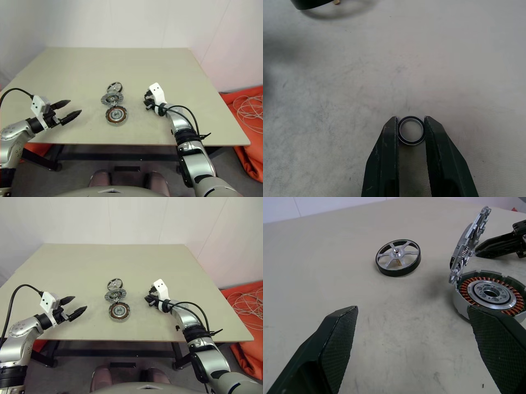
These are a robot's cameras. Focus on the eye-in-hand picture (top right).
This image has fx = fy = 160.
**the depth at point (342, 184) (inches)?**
3.5in

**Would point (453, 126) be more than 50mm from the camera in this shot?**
yes

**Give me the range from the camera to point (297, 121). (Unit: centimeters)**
10.8cm

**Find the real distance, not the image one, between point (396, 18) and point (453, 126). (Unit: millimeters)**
119mm

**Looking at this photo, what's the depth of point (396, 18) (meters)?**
0.163m

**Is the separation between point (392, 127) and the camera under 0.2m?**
yes

